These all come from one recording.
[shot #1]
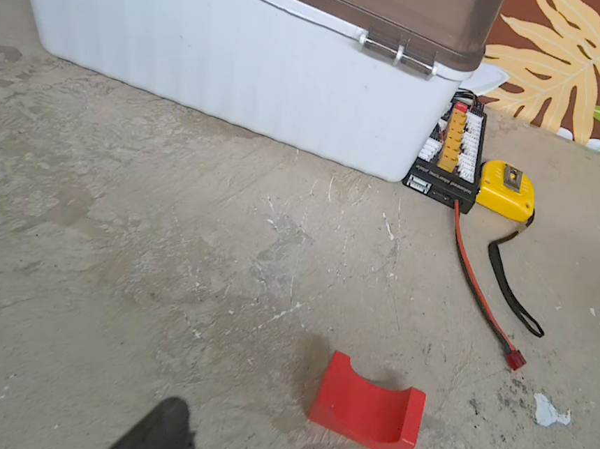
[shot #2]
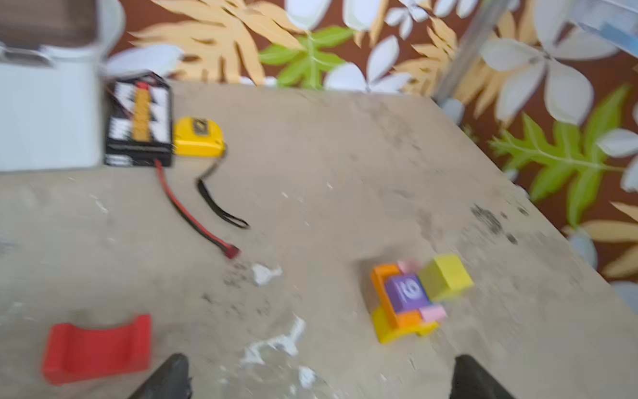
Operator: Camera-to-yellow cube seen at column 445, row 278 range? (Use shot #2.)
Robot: 28.8 centimetres
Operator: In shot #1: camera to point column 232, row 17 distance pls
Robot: 32.8 centimetres
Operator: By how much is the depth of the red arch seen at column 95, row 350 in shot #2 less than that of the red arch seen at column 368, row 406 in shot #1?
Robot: 6.1 centimetres
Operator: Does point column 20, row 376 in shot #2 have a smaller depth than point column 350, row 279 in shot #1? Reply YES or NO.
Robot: YES
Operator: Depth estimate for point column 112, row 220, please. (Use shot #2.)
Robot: 31.5 centimetres
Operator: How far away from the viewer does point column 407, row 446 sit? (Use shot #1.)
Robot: 27.4 centimetres
